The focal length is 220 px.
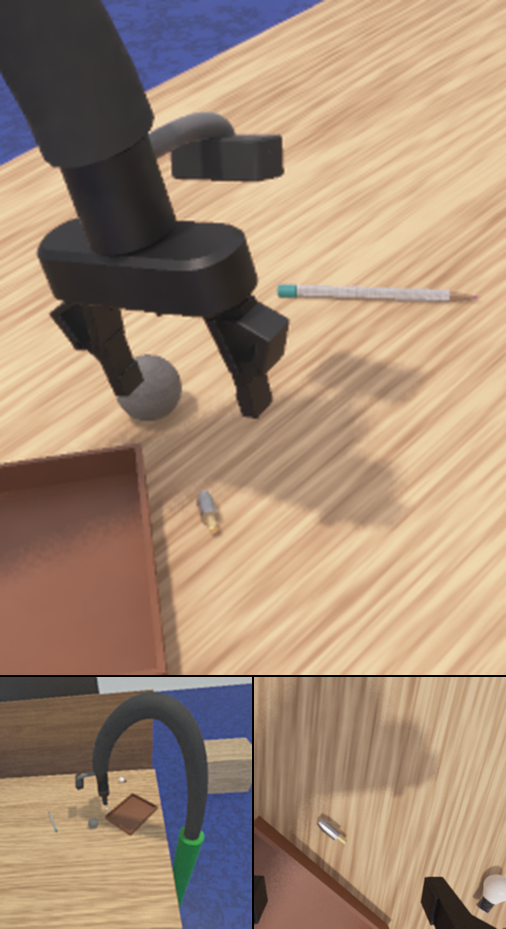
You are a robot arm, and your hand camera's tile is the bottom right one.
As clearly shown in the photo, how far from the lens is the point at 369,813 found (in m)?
0.197

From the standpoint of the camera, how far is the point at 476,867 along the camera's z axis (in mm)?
261

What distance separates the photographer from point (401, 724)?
18.3 centimetres

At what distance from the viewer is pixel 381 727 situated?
0.584 feet

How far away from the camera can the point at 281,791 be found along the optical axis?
0.165 meters

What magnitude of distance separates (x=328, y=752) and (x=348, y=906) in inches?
5.39

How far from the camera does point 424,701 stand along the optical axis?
184 mm

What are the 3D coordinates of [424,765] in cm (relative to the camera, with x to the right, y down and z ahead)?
(3.8, -3.3, 20.2)

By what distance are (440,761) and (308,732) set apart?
0.391ft

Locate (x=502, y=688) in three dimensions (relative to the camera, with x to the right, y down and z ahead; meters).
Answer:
(0.102, -0.098, 0.205)

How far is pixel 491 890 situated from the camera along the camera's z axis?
0.829 ft

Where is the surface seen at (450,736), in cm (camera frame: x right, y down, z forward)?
(6.0, -5.8, 20.2)

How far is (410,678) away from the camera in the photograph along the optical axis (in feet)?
0.574

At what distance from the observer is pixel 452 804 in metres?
0.224
